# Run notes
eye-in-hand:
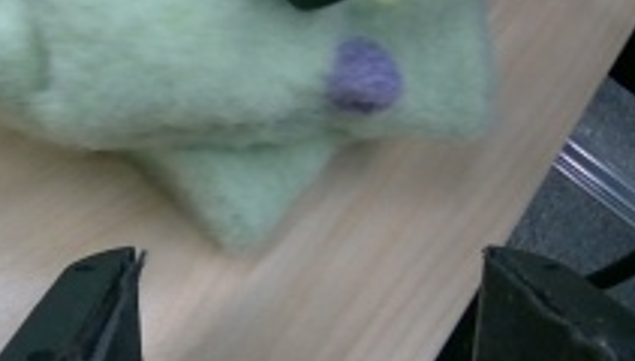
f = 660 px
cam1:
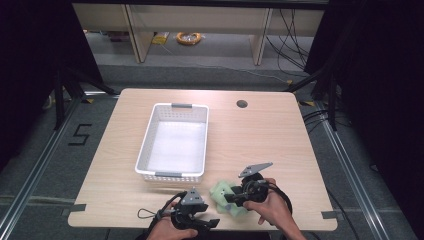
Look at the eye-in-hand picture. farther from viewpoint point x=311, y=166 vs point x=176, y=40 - point x=311, y=166
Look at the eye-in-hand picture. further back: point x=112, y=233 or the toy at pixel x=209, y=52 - point x=112, y=233
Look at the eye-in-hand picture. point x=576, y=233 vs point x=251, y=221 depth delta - 38.8 inches
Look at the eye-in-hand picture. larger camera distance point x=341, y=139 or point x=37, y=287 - point x=341, y=139
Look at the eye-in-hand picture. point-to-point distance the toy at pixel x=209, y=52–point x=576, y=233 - 43.7 inches
